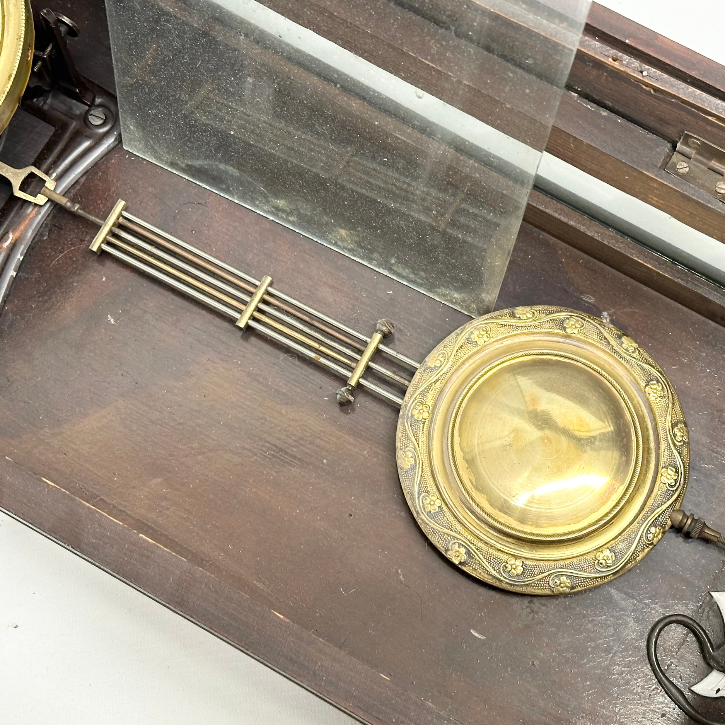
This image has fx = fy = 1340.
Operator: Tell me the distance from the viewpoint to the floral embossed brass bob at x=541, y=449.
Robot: 53.7 centimetres
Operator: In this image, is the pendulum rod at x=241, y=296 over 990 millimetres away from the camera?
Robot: No
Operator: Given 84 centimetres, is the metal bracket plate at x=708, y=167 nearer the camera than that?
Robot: Yes
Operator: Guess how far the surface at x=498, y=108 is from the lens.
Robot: 50.4 centimetres
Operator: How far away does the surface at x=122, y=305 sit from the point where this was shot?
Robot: 57.5 centimetres
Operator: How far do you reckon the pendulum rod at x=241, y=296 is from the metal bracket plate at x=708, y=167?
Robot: 20.1 centimetres
